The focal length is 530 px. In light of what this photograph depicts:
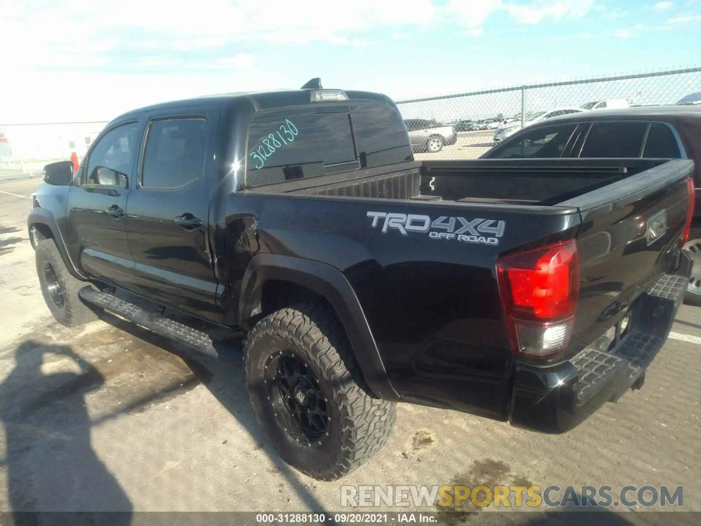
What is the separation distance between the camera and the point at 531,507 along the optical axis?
101 inches

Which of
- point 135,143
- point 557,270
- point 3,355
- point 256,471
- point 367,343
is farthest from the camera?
point 3,355

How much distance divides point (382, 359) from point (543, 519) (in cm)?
109

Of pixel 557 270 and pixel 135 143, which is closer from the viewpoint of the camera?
pixel 557 270

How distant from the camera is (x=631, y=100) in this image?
1032cm

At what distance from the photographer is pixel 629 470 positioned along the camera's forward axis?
276 cm

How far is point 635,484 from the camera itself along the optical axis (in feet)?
8.70

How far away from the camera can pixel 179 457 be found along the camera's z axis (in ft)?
10.3

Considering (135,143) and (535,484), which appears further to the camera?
(135,143)

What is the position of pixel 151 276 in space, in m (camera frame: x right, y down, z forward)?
(-1.40, 0.10, 3.71)

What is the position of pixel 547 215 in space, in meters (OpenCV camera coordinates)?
(0.68, -0.16, 1.83)

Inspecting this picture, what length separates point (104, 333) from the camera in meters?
5.03

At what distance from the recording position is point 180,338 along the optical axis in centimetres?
357

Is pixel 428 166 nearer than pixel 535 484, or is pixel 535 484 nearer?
pixel 535 484

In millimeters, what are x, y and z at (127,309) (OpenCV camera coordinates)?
(-1775, 371, 4219)

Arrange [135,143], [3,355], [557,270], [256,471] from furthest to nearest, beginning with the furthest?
1. [3,355]
2. [135,143]
3. [256,471]
4. [557,270]

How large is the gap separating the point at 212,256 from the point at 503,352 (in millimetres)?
1800

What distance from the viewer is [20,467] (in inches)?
122

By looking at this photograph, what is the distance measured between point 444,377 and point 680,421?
186 cm

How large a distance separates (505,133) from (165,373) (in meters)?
17.1

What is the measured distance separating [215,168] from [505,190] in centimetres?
194

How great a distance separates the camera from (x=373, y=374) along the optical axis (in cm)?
242

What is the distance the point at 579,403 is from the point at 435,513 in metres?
0.99
